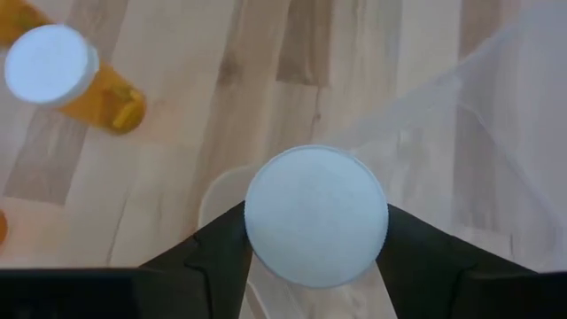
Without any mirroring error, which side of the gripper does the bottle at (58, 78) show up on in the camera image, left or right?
left
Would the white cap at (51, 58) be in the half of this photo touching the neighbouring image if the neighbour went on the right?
no
